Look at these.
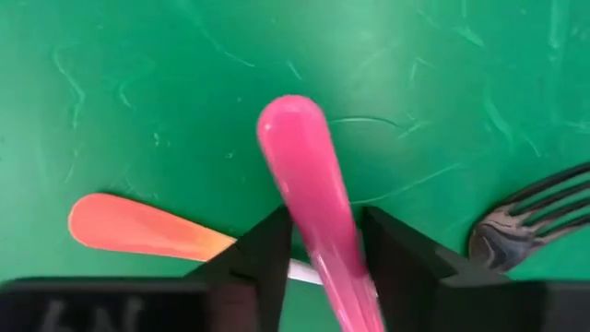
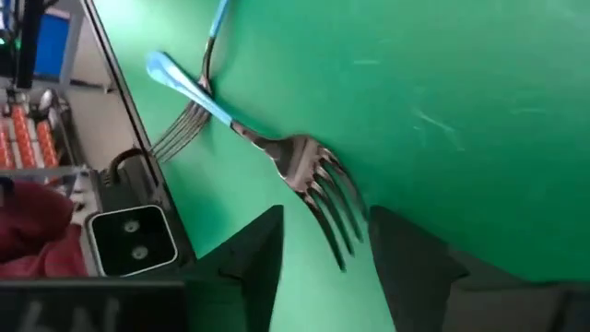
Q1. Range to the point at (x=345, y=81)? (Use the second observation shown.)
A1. 110 mm

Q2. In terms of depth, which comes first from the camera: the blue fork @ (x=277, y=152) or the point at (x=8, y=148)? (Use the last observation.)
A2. the blue fork @ (x=277, y=152)

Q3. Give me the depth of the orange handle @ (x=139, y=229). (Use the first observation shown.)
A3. 95 mm

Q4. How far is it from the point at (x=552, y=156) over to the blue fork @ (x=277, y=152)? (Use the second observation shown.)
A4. 92 mm

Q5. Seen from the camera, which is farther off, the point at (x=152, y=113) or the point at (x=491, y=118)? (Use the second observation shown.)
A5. the point at (x=152, y=113)

